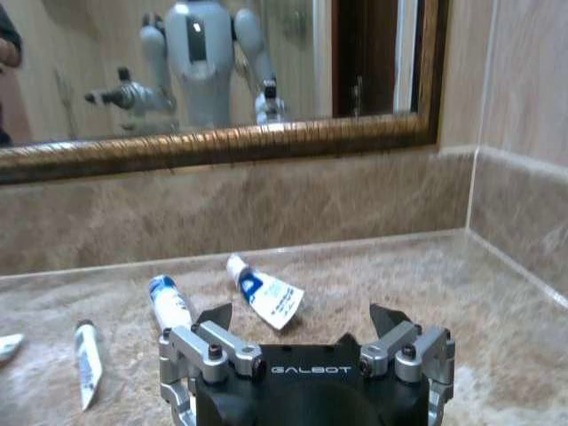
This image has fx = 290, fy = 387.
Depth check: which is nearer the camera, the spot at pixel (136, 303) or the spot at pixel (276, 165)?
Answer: spot at pixel (136, 303)
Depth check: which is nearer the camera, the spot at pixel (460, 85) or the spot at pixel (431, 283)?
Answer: spot at pixel (431, 283)
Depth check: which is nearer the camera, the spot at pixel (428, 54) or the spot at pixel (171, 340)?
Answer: spot at pixel (171, 340)
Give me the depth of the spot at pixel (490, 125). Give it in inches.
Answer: 20.5
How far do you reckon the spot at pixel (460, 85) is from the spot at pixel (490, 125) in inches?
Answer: 3.0
